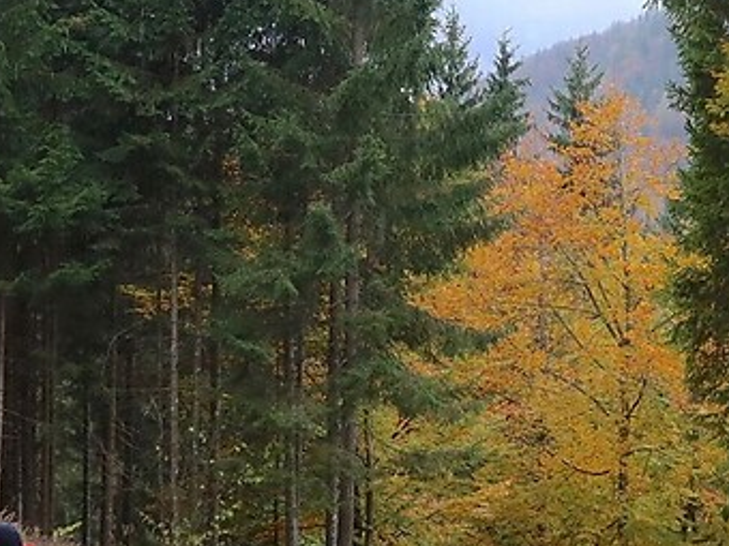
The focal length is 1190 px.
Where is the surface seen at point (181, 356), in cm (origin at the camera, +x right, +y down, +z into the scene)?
(-378, 178, 2449)

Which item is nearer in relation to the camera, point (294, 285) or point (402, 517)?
point (294, 285)

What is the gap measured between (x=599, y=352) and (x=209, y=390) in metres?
7.90

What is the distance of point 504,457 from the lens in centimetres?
2461

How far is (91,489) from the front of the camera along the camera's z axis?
26.9 metres

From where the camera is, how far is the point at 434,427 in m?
23.8

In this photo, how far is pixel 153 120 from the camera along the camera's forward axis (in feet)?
70.0

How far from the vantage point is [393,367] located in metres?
19.7

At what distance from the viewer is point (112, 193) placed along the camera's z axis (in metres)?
20.7

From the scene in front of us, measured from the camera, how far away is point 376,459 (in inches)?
894

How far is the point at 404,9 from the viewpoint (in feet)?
65.2

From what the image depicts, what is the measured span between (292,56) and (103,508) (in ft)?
31.4

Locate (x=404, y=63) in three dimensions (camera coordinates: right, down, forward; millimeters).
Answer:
(639, -3320, 19509)

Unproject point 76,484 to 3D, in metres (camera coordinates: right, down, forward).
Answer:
(-7.65, 5.69, 31.21)

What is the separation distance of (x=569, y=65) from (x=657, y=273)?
15.0 metres

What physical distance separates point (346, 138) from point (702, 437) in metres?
10.0

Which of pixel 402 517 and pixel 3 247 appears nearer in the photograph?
pixel 3 247

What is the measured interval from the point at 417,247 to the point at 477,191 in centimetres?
143

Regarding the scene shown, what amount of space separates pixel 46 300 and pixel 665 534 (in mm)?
13432

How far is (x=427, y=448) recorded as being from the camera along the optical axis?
21889 mm
